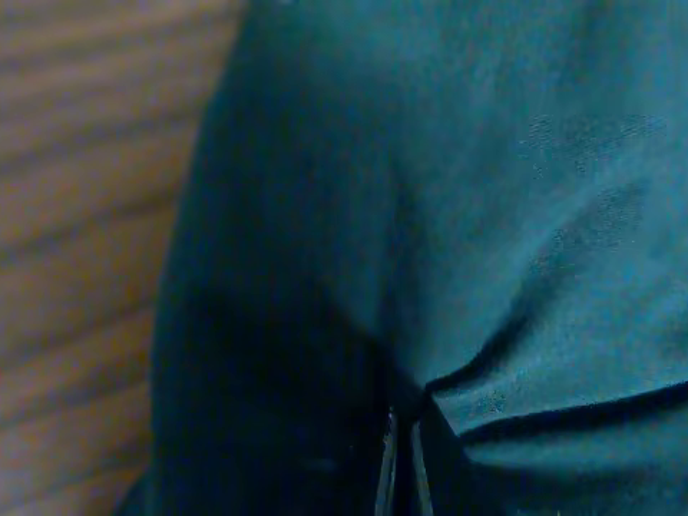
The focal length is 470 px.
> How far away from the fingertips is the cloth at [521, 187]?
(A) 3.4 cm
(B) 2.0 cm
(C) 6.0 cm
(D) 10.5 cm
(C)
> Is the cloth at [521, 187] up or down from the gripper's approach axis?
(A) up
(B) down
(A)
